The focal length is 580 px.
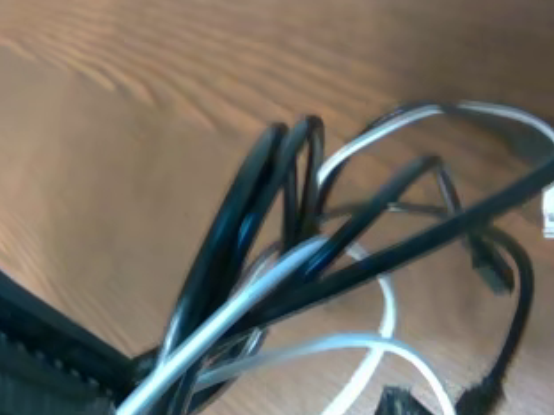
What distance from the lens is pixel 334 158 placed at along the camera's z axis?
34.6 cm

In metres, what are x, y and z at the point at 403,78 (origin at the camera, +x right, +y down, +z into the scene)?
(0.070, -0.072, 0.335)

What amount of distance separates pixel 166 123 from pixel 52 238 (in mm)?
151

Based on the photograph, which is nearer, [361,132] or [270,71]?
[361,132]

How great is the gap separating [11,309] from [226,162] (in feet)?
0.948

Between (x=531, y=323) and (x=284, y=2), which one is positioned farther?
(x=284, y=2)

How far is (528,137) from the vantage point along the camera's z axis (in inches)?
11.28

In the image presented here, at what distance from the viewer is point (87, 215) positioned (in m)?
0.470

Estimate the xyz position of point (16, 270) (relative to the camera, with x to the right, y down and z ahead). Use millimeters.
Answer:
(-239, 57, 509)

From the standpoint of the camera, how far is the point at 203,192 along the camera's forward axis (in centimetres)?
40.1

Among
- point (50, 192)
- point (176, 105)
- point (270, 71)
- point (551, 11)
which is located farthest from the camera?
point (50, 192)

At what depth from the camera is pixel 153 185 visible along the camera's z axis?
433 millimetres

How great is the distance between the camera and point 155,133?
44.8cm

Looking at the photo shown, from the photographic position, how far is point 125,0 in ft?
1.724

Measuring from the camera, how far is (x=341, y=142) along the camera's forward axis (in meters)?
0.347

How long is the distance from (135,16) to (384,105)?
27.3 cm

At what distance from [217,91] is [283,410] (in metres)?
0.228

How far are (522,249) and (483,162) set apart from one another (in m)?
0.048

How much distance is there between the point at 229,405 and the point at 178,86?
0.244 m

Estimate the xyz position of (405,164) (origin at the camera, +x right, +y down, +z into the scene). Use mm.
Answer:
(68, -23, 317)

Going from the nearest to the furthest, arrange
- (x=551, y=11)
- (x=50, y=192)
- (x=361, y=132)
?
1. (x=551, y=11)
2. (x=361, y=132)
3. (x=50, y=192)

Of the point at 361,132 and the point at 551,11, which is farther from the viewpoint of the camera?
the point at 361,132

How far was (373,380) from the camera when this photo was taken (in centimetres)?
29.4
